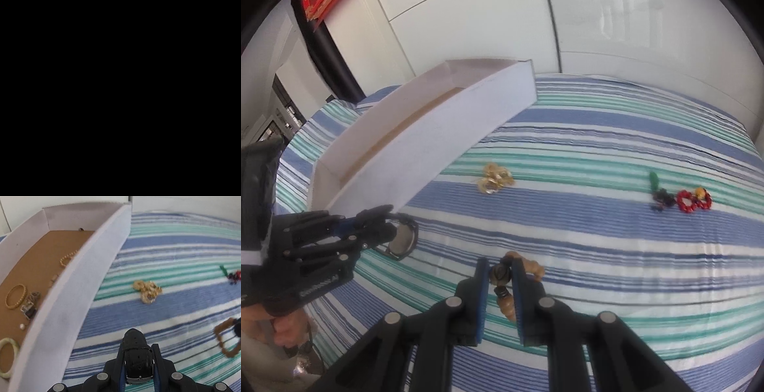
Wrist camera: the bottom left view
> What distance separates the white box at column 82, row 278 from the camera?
roughly 8.1 in
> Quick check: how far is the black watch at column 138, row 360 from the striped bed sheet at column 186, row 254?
roughly 13.0 in
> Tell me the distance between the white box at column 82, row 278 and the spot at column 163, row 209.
roughly 19.9 in
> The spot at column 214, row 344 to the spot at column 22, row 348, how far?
roughly 10.9 in
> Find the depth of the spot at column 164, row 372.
roughly 3.1 in
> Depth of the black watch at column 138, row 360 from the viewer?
roughly 3.6 in
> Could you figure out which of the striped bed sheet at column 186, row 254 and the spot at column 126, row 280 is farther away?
the striped bed sheet at column 186, row 254
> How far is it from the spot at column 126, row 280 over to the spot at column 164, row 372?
roughly 8.8 in
